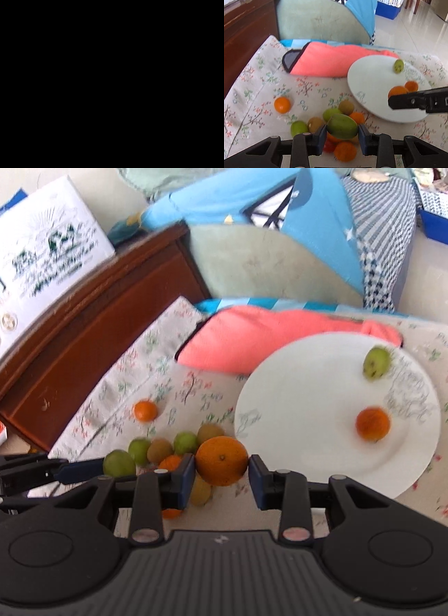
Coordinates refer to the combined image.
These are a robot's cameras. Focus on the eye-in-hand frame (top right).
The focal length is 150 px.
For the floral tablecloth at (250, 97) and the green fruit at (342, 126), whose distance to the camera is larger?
floral tablecloth

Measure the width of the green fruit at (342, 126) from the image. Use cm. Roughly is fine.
3

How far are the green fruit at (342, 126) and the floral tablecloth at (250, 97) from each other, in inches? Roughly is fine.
9

